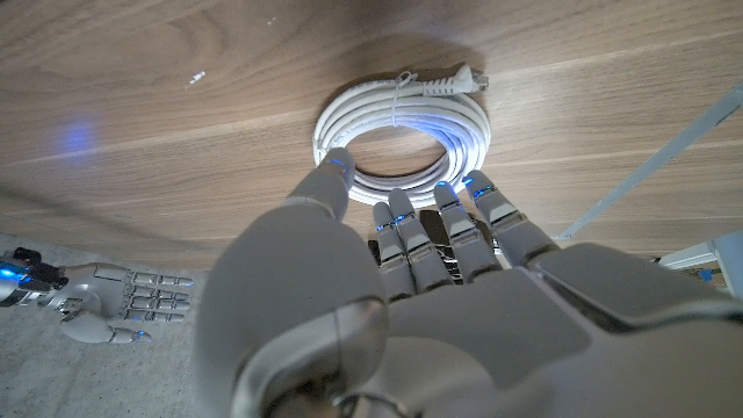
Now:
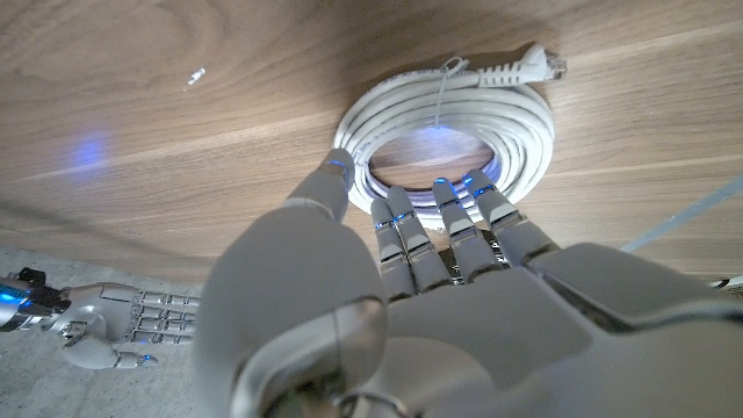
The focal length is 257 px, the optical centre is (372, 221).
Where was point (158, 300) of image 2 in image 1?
[149, 280]
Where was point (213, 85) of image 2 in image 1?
[211, 85]
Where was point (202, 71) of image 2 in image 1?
[202, 73]
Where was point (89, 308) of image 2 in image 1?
[84, 286]
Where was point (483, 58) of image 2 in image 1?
[428, 72]
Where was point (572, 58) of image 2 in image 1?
[495, 75]
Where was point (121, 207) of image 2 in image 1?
[114, 190]
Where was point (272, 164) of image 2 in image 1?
[260, 152]
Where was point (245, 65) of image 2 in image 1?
[239, 70]
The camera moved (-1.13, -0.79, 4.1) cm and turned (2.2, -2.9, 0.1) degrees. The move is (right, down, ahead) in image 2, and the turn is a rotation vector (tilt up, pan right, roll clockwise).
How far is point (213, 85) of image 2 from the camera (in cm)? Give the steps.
Same point in image 1: (211, 85)
Lens distortion: small, but non-square pixels can throw off triangulation
Estimated depth ≈ 16.2 cm
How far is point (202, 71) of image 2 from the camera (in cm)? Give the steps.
Same point in image 1: (202, 73)
Lens distortion: small, but non-square pixels can throw off triangulation
Estimated depth ≈ 15.4 cm
